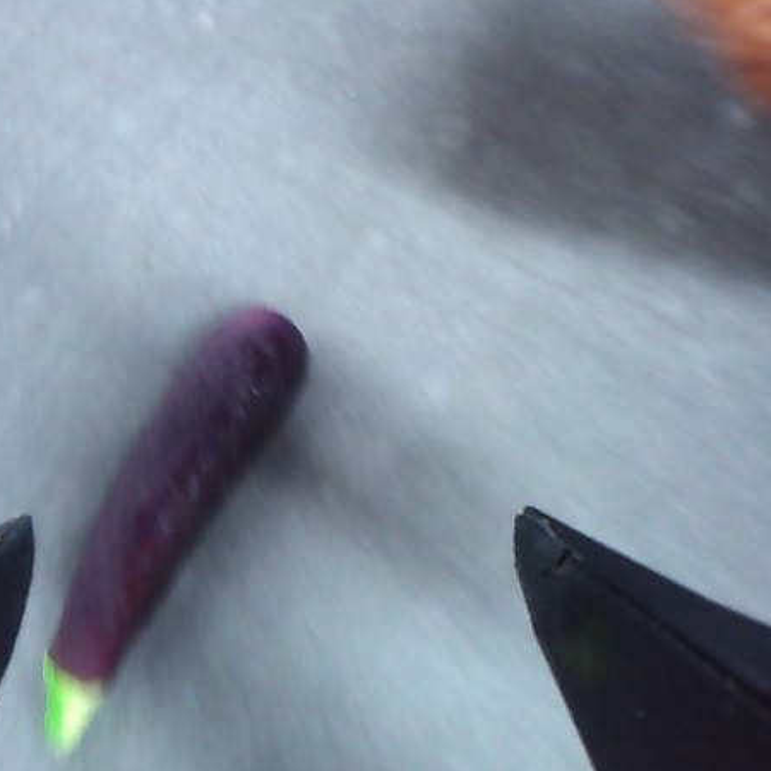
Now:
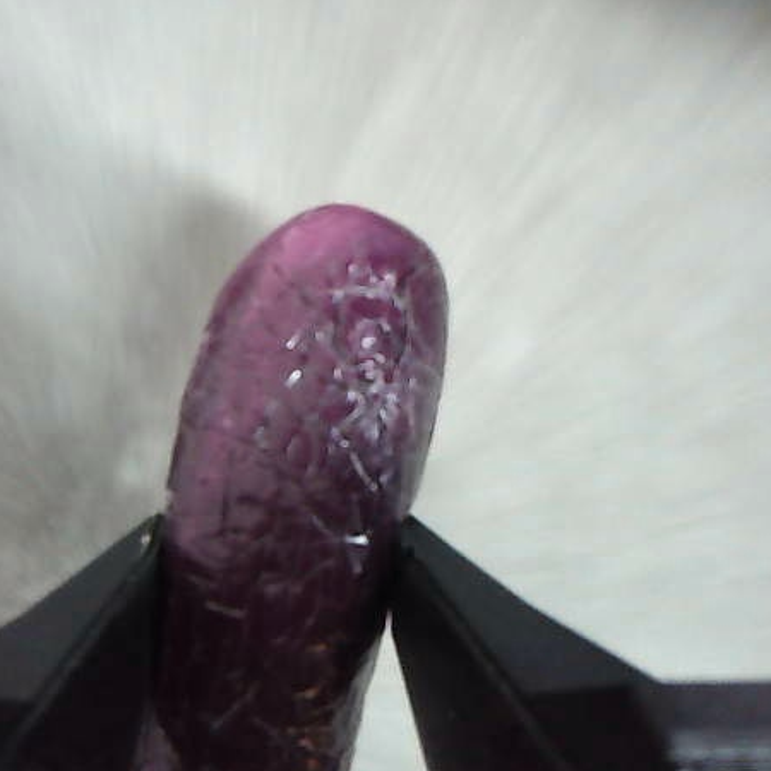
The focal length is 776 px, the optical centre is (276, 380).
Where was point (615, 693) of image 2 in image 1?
on the gripper
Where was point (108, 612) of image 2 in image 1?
on the gripper
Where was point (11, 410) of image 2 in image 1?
[133, 411]
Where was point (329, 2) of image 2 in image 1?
[336, 185]
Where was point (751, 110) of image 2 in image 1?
[611, 234]
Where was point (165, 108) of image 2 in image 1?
[238, 246]
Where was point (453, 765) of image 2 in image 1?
on the gripper
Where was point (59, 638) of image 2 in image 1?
on the gripper
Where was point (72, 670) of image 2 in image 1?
on the gripper
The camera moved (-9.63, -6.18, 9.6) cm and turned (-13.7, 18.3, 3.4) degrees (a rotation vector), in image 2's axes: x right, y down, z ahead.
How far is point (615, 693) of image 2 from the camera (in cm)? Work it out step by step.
In image 1: it moves with the camera, so can't triangulate
Depth: about 6.2 cm
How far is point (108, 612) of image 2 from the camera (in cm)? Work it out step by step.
In image 1: it moves with the camera, so can't triangulate
Depth: about 9.7 cm
